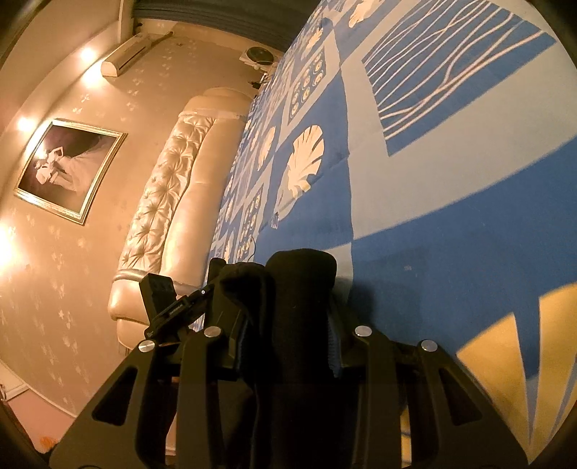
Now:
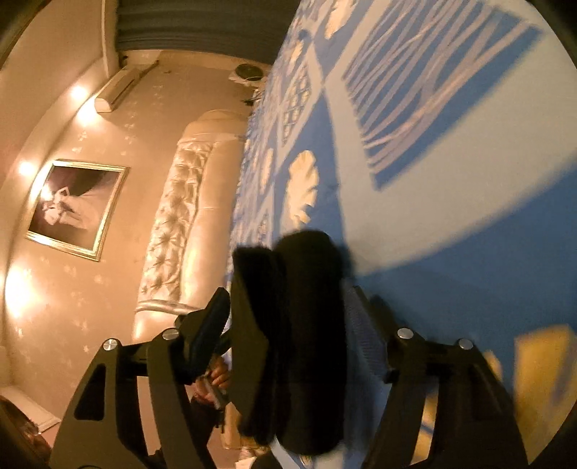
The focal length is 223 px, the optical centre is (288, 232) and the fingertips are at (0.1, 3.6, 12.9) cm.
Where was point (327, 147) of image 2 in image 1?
[337, 121]
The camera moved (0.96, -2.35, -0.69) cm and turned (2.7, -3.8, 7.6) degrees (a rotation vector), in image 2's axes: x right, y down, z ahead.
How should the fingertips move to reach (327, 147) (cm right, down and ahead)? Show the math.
In image 1: (337, 121)
Lens distortion: too large to triangulate
Depth ~ 20.5 cm
Right of the camera ~ 3.8 cm
Down from the camera ~ -8.4 cm
Offset = (right, down, depth) - fingertips = (3.8, -8.4, 20.5) - (0.1, 3.6, 12.9) = (3.7, -12.0, 7.6) cm
If I closed now, would that point be between the fingertips? no
